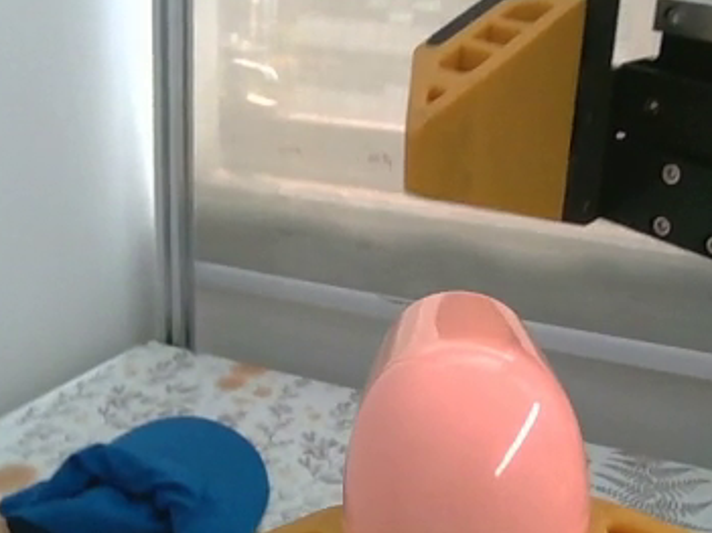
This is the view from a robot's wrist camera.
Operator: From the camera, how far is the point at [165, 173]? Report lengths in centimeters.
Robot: 88.1 cm
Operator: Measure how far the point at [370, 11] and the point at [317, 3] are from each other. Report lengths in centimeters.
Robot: 5.8 cm
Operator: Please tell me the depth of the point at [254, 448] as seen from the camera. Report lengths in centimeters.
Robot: 66.5 cm
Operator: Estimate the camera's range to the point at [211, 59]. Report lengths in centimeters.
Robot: 89.5 cm
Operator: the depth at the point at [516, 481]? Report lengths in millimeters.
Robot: 61 mm
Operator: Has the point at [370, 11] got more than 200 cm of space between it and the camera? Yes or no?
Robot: no
